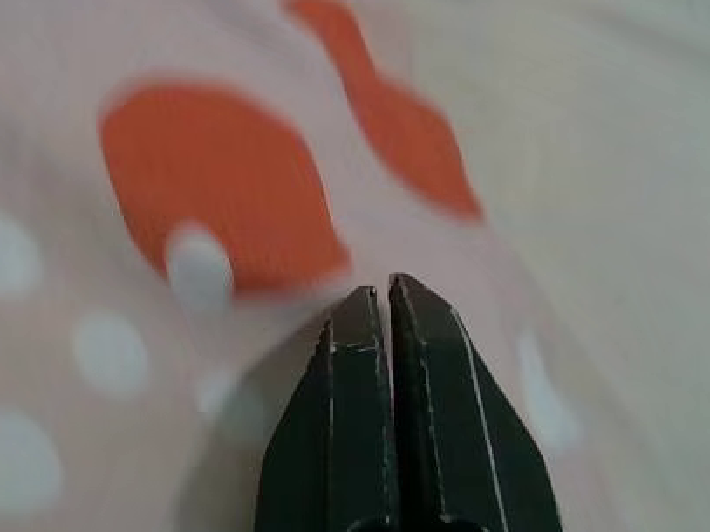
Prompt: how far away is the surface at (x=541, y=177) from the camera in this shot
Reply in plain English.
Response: Relative to the camera, the surface at (x=541, y=177) sits at a depth of 31.6 cm.

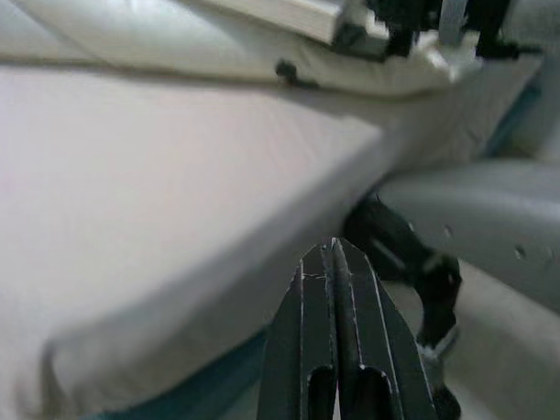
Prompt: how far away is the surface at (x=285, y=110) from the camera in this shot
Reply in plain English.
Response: Relative to the camera, the surface at (x=285, y=110) sits at a depth of 27.9 cm.

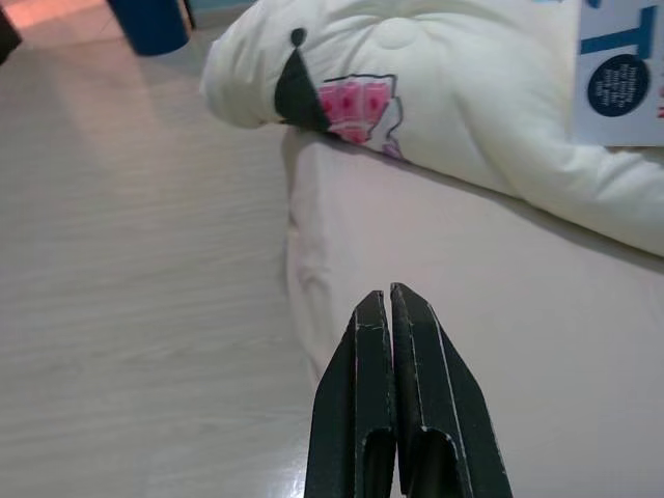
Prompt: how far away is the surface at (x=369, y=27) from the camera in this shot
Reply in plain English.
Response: Relative to the camera, the surface at (x=369, y=27) sits at a depth of 34.7 cm.

